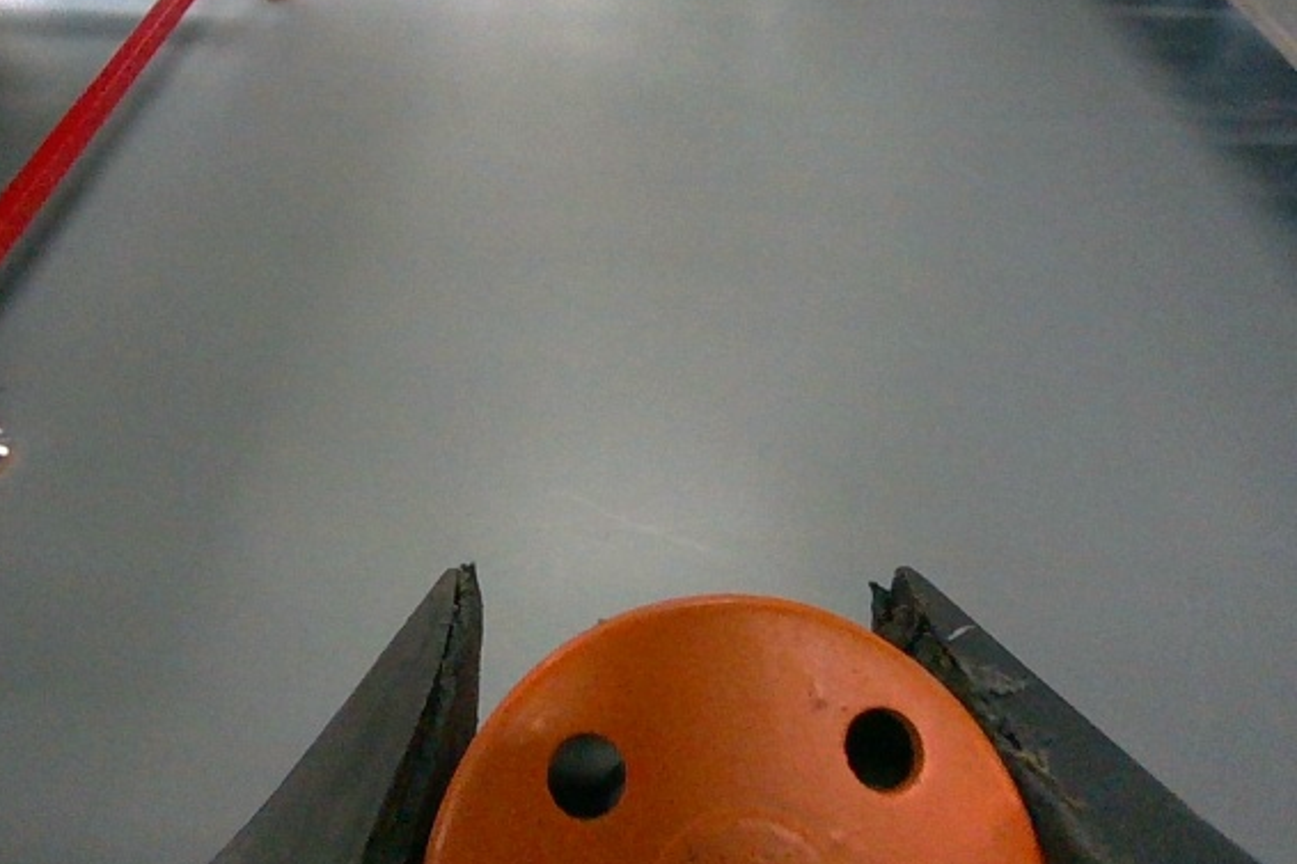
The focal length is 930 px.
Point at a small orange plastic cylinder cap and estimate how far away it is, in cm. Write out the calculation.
Pixel: (709, 736)
Endpoints: (477, 737), (984, 737)
Size in pixels = 984 - 477 = 507 px
Actual size ≈ 3.9 cm
Depth = focal length * actual size / size in pixels = 930 * 3.9 / 507 = 7.2 cm
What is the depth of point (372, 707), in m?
0.065
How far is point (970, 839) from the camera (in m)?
0.070
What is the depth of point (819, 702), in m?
0.071
